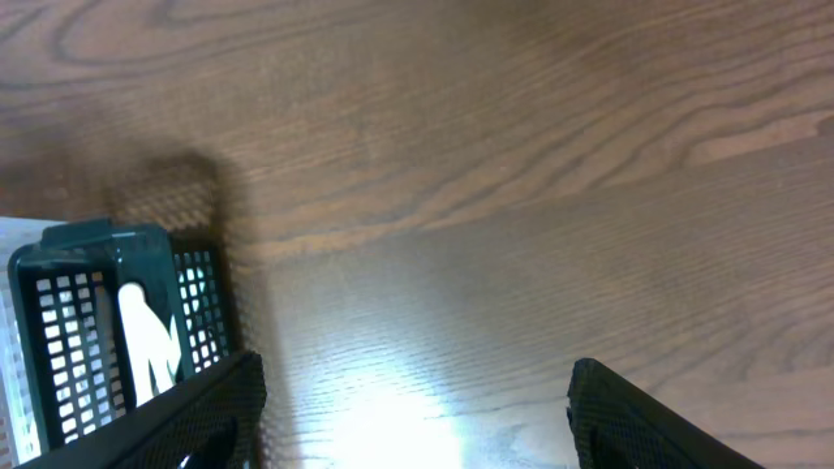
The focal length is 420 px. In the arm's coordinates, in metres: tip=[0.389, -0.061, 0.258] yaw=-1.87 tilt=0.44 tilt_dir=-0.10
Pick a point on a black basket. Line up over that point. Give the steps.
Black basket: at (71, 271)
Spot straight below the gripper: (444, 275)
Offset right in the picture ≈ -0.308 m
Offset up in the picture ≈ 0.002 m
Picture right, in the arm's axes = (cos(yaw), sin(yaw)) = (cos(-1.87), sin(-1.87)) = (-0.295, -0.956)
Picture up, in the arm's axes = (-sin(yaw), cos(yaw)) = (0.956, -0.295)
Move = offset right × picture right + offset up × picture up = -0.308 × (-0.295, -0.956) + 0.002 × (0.956, -0.295) = (0.093, 0.294) m
New position = tip + move = (0.389, -0.061) + (0.093, 0.294) = (0.482, 0.233) m
Length of the move = √(0.093² + 0.294²) = 0.308 m
Lined up before the move (within 0.02 m)? 0.308 ≥ 0.02, so no
